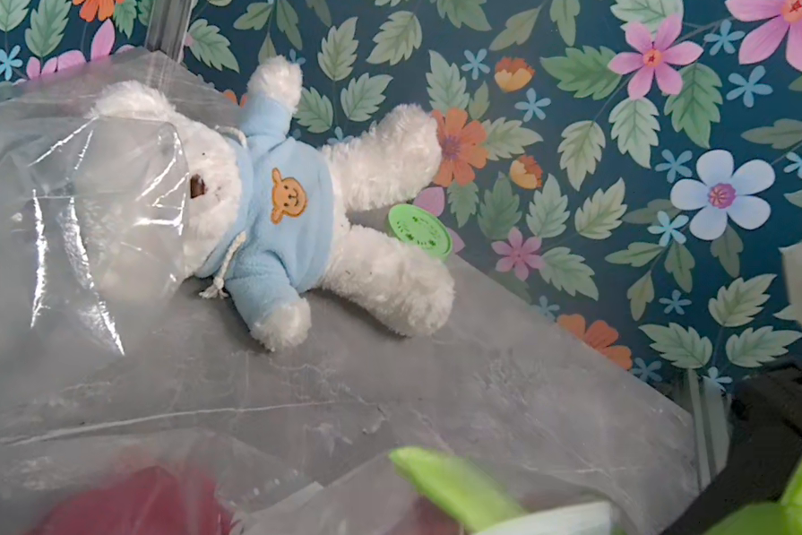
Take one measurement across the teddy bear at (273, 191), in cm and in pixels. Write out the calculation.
Real size ~ 21.0 cm
Edge pixels: (260, 64), (291, 346)
Size in pixels = sqrt((291 - 260)**2 + (346 - 64)**2) = 284 px
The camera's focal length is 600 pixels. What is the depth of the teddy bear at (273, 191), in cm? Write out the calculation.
Depth = focal length * real size / size in pixels = 600 * 21.0 / 284 = 44.4 cm
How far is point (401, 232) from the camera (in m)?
0.55
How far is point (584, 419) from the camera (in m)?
0.56
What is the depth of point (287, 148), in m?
0.48
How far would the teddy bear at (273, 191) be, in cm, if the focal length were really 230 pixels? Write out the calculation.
Depth = focal length * real size / size in pixels = 230 * 21.0 / 284 = 17.0 cm
